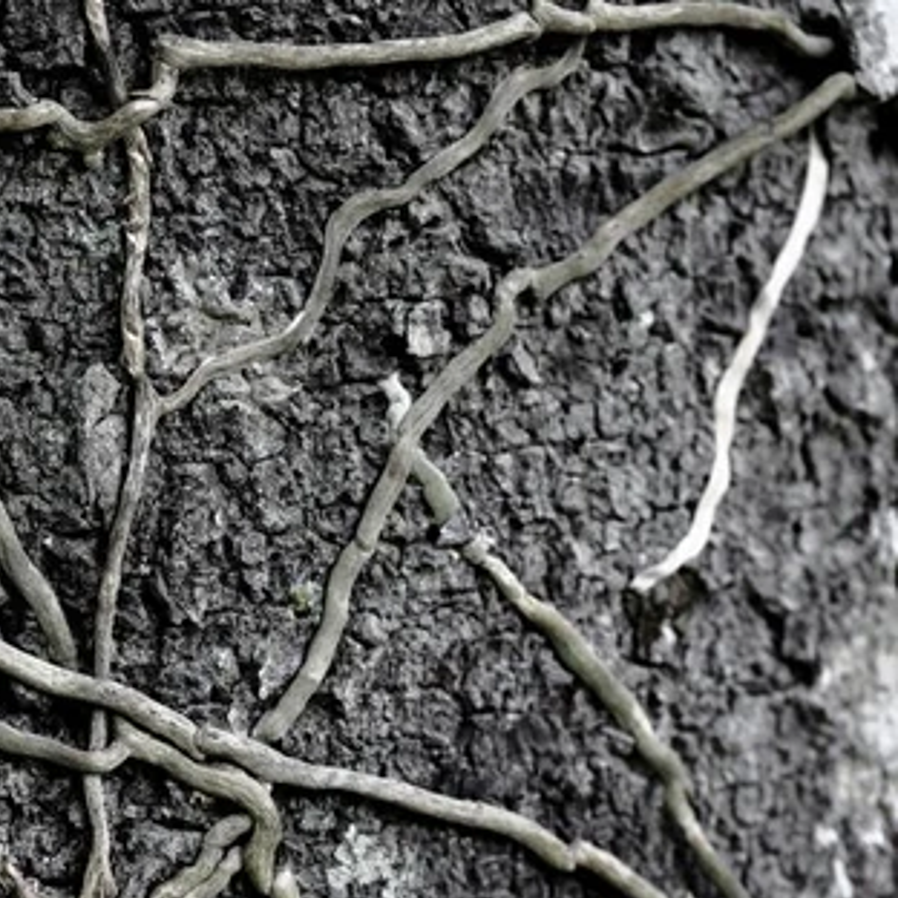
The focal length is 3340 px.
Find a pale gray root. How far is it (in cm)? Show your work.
Position in the image: (490, 349)
Edge pixels: (254, 729), (841, 73)
Size in the image = √((841 − 254)² + (729 − 73)²) = 880 px
Physical size ≈ 16.4 cm
Depth = focal length × physical size / size in the image = 3340 × 16.4 / 880 = 62.2 cm
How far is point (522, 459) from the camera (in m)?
0.628
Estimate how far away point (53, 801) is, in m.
0.602
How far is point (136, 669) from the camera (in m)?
0.605
